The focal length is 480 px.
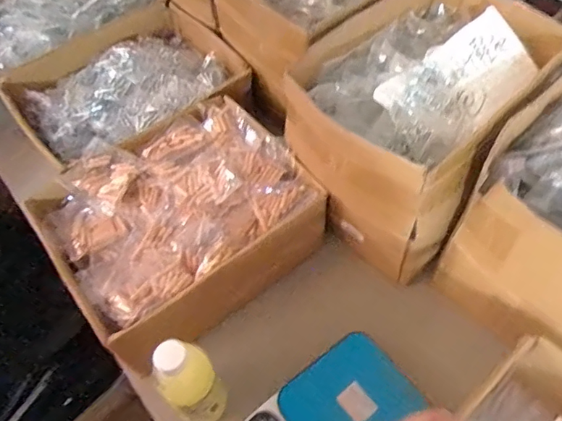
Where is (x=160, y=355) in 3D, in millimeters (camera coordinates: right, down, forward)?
(-115, 139, 472)

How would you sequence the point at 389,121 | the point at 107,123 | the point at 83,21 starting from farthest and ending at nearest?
the point at 83,21, the point at 107,123, the point at 389,121

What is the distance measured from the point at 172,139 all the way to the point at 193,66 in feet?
0.708

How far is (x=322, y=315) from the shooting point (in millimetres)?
672

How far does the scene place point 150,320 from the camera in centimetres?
55.1

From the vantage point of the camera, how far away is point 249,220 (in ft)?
2.072

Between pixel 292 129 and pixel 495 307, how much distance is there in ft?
1.105

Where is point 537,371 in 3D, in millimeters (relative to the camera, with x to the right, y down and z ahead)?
(272, 171, 498)

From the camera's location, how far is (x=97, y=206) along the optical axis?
0.645 metres

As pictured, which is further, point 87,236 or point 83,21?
point 83,21

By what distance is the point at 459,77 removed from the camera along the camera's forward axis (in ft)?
2.004

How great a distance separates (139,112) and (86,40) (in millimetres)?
216

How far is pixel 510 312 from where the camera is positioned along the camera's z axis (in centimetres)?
54.1

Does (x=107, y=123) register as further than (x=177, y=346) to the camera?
Yes

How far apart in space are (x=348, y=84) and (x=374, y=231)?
195mm

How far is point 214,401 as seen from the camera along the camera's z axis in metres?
0.543

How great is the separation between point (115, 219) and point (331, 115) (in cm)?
30.8

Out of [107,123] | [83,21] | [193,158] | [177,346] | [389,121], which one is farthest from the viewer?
[83,21]

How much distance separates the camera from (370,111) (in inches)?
24.33

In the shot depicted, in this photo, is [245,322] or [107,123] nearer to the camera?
[245,322]

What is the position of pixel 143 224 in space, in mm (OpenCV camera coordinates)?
(-171, 18, 616)

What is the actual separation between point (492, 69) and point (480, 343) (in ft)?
1.190

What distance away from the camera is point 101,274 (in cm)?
59.5
